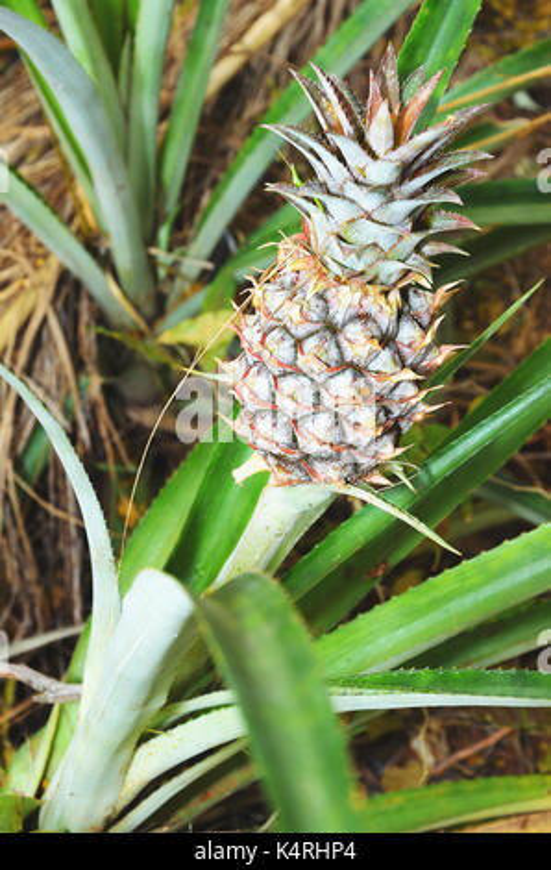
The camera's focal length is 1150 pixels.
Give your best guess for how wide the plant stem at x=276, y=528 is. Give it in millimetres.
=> It measures about 31 mm.
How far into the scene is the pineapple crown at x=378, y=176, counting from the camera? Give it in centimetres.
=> Estimated at 56.7 cm.
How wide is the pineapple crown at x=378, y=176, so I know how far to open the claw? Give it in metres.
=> About 0.112 m, judging by the image.
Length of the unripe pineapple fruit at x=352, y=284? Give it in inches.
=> About 8.7 in.
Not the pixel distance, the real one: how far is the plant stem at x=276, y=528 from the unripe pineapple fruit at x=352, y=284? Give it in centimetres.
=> Approximately 16.2 cm.
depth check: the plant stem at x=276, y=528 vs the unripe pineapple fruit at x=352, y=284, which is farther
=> The plant stem is the more distant one.
